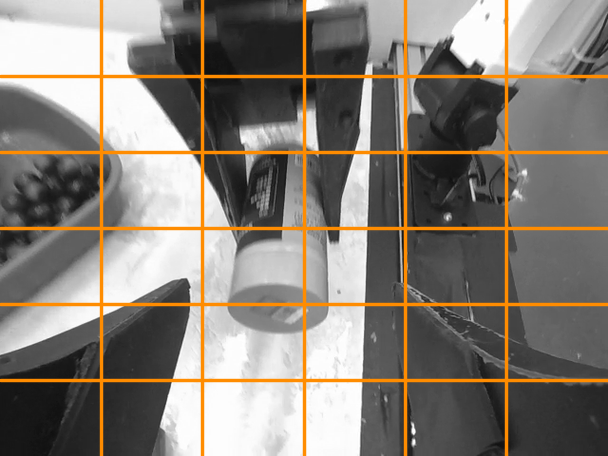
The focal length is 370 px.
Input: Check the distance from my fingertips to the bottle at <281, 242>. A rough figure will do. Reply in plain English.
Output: About 0.03 m.
